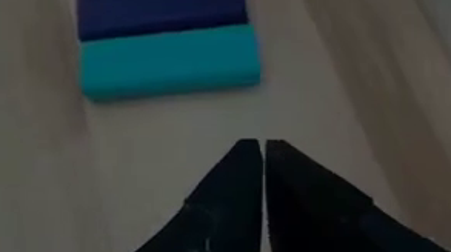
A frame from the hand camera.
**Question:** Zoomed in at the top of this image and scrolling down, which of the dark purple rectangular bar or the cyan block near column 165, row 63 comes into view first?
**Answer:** the dark purple rectangular bar

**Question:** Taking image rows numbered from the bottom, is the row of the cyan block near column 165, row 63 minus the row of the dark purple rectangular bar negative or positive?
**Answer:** negative

